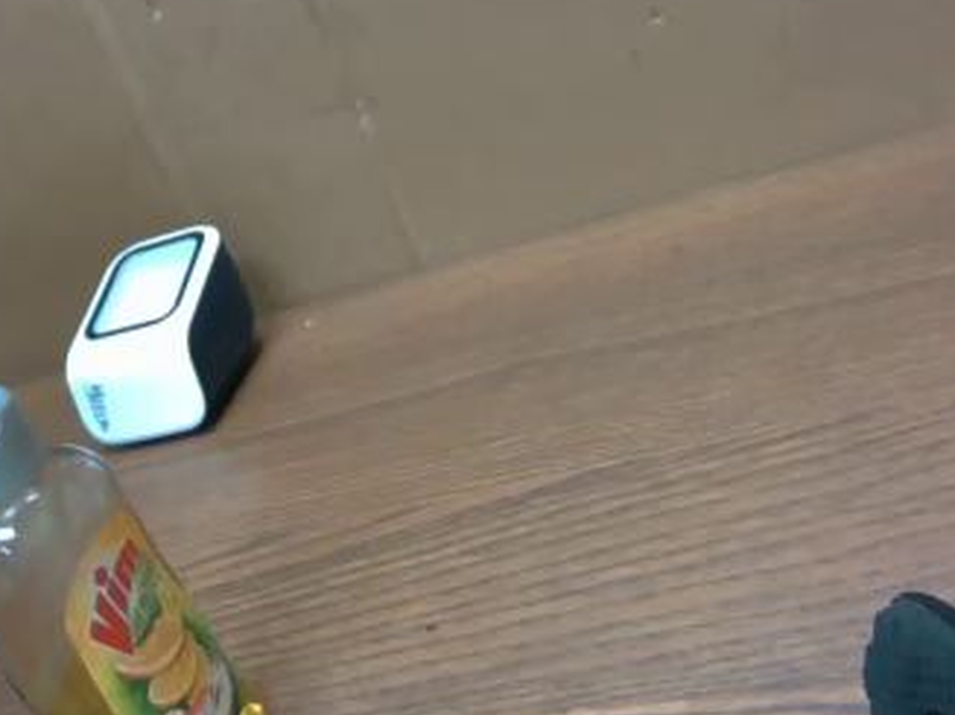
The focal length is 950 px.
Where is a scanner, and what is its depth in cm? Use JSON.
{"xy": [159, 334], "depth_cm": 55.7}
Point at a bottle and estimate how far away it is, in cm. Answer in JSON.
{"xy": [91, 620], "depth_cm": 28.0}
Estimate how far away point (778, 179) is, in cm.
58.0
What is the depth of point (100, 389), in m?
0.568
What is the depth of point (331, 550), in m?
0.424
